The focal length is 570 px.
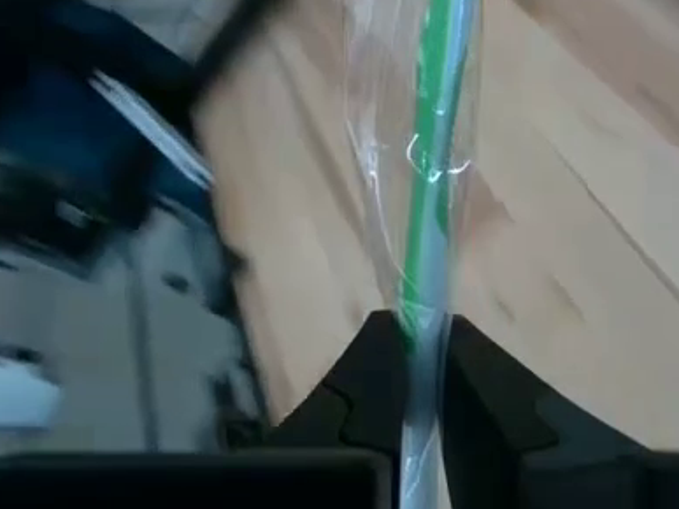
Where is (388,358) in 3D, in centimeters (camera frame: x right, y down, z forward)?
(0.7, 1.5, 8.3)

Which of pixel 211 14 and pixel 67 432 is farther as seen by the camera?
pixel 67 432

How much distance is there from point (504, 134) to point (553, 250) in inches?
3.42

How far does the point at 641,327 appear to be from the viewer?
261 millimetres

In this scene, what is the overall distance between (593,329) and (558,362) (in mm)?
25

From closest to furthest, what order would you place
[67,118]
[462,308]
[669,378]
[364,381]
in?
[364,381] < [669,378] < [462,308] < [67,118]

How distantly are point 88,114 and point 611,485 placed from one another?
790mm

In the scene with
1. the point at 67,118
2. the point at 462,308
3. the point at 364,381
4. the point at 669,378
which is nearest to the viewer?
the point at 364,381

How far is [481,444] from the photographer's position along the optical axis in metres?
0.070

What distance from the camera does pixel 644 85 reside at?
0.291 m

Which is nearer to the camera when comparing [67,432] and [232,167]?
[232,167]

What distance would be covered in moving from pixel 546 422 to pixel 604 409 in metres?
0.229

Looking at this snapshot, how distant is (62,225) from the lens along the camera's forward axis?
29.81 inches

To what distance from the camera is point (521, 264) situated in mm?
315

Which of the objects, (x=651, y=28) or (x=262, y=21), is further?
(x=262, y=21)

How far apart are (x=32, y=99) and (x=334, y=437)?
777 millimetres

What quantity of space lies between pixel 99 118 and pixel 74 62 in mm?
144

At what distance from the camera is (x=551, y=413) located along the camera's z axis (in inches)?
2.62

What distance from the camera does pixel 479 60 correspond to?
1.252ft

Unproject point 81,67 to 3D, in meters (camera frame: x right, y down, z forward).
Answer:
(-0.269, -0.196, 0.600)

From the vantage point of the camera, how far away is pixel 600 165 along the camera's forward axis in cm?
29.7

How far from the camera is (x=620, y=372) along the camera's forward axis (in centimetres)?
26.2

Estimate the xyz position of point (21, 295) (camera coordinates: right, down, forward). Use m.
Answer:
(-1.985, 0.257, 3.647)
